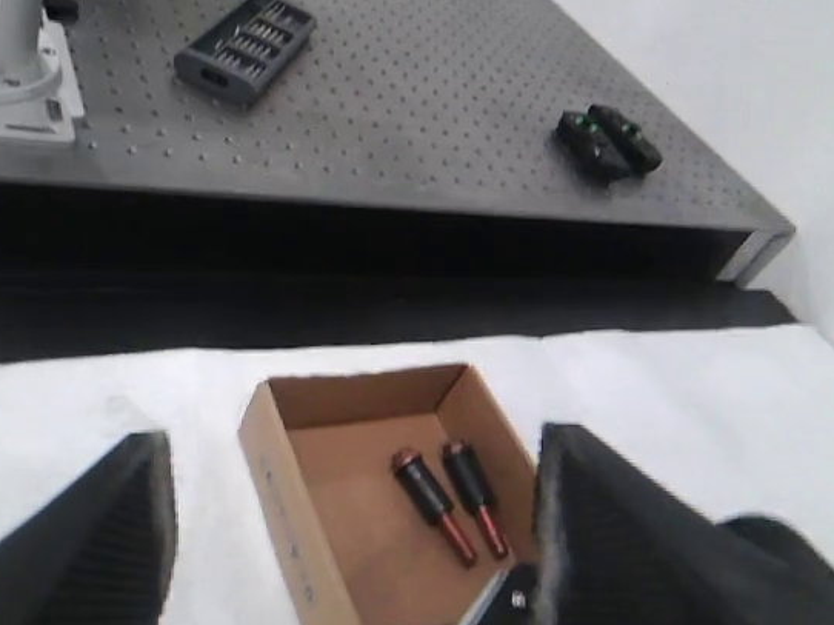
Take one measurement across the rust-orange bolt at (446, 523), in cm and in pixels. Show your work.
Real size ≈ 7.5 cm
Endpoints: (398, 451), (473, 563)
Size in the image = √((473 − 398)² + (563 − 451)²) = 135 px
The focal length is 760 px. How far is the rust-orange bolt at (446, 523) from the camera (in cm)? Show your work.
Depth = focal length × real size / size in the image = 760 × 7.5 / 135 = 42.2 cm
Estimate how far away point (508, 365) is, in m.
0.580
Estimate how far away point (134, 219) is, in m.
0.495
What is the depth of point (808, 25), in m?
0.817
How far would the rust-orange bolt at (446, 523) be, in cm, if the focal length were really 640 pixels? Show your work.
Depth = focal length × real size / size in the image = 640 × 7.5 / 135 = 35.6 cm
